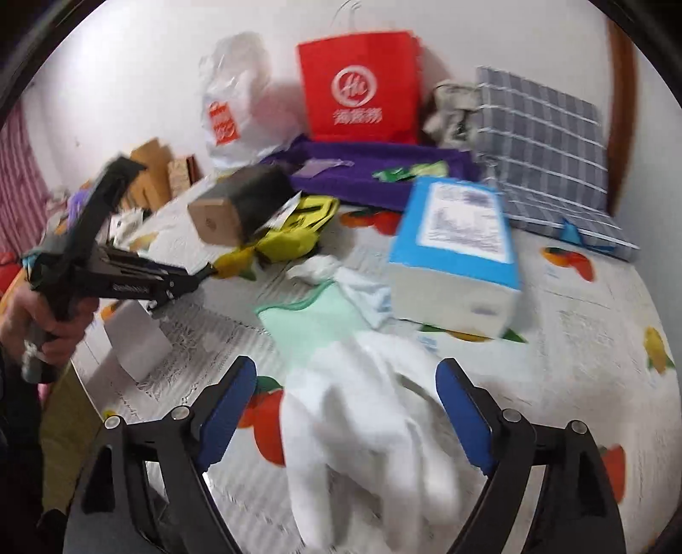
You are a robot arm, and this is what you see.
Where along the depth axis is the checked cushion near (545, 149), counting from the camera? Report lengths in centimetres. A rough figure will do.
29 cm
For the red bag near (362, 85) and the mint green cloth near (310, 320), how much farther from the camera is the first? Report lengths in centimetres. A rough figure will do.
19 cm
How far is the mint green cloth near (310, 320) to the white cloth near (362, 426)? Report lengths in centimetres. A rough figure will do.
9 cm
Less than 60 cm between the lens and pixel (541, 116)?
yes
Estimate the camera's range to the blue tissue box near (456, 255). Report lengths in centimetres. A rough figure will do.
16 cm
Is the white cloth near (362, 426) farther from the camera than pixel (247, 411), or is it the other way around?
pixel (247, 411)
Can you measure the red bag near (362, 85) to the blue tissue box near (456, 255)? Report lengths in centimetres. A rough figure will do.
43 cm
